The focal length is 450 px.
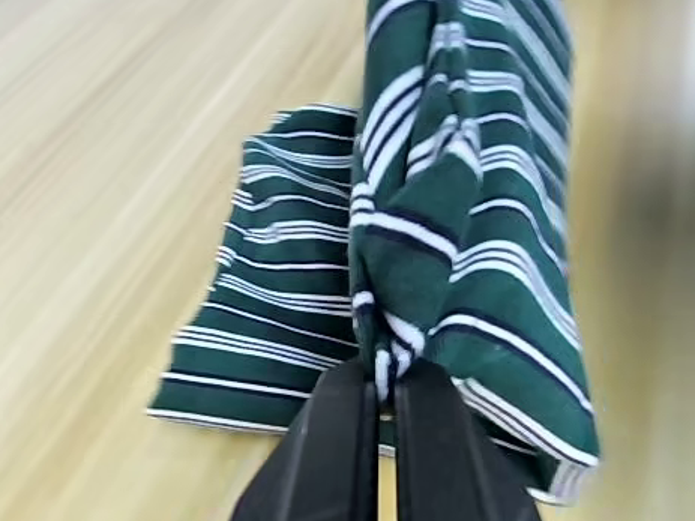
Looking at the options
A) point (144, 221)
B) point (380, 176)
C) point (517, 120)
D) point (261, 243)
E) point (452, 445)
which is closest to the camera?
point (452, 445)

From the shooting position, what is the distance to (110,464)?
19.3 cm

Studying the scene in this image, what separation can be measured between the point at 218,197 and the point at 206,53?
180 millimetres

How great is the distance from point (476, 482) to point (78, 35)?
1.890ft

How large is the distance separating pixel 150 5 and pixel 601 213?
0.480 meters

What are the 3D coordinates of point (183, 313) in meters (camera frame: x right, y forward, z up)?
(-0.085, 0.238, -0.028)

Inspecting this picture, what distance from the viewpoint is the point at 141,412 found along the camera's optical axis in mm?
206

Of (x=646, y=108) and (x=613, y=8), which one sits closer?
(x=646, y=108)

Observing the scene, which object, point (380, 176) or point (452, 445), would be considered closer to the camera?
point (452, 445)

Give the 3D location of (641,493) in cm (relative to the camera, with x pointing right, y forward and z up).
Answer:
(10.0, 14.1, -7.9)

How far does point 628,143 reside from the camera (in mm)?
246

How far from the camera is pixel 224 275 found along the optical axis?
223 millimetres

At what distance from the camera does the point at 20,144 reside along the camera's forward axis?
0.387 metres

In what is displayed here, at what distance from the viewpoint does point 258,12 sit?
432 millimetres

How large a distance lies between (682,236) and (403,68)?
0.541ft

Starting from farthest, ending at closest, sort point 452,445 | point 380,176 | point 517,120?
point 517,120
point 380,176
point 452,445

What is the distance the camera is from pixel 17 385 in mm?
232

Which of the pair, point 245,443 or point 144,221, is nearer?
point 245,443

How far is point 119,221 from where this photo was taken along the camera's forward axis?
0.298 meters

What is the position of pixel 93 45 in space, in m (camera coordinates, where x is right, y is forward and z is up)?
(-0.238, 0.470, 0.199)

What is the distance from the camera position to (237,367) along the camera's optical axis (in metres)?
0.193

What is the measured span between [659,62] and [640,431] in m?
0.230

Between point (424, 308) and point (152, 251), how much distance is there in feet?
0.735
